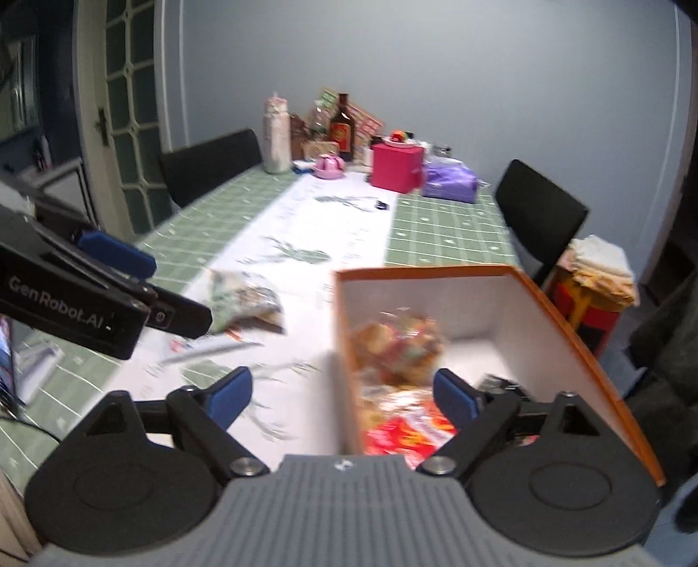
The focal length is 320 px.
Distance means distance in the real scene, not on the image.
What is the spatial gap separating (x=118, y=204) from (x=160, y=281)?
1763 millimetres

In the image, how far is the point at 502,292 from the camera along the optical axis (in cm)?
37.1

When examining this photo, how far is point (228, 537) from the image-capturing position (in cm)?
3.6

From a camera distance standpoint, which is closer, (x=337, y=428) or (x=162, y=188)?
(x=337, y=428)

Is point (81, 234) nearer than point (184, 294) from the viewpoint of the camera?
Yes

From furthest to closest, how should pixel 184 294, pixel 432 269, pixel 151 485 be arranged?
pixel 184 294
pixel 432 269
pixel 151 485

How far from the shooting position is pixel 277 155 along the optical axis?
0.938m

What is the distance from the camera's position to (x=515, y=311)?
349 mm

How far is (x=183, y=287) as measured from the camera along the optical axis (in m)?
0.491

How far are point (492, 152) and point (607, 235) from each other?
63.0 cm

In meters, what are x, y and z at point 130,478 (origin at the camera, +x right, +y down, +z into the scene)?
(-0.040, 0.035, 0.044)

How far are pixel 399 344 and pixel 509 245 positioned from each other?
0.470 meters

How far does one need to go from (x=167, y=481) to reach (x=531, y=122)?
49.99 inches

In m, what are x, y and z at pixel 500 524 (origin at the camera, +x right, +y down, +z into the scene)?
(0.025, 0.037, 0.039)

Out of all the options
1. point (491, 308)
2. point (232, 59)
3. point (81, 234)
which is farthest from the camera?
point (232, 59)

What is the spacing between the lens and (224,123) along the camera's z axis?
46.36 inches

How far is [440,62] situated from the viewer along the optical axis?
0.871 metres

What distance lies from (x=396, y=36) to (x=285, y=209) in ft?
2.477

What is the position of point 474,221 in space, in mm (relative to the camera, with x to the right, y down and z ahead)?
(311, -175, 733)

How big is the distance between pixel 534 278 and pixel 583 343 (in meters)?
0.486

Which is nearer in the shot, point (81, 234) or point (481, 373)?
point (81, 234)

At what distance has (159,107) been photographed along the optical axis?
1156 millimetres

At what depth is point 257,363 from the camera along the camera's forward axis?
37.5 cm
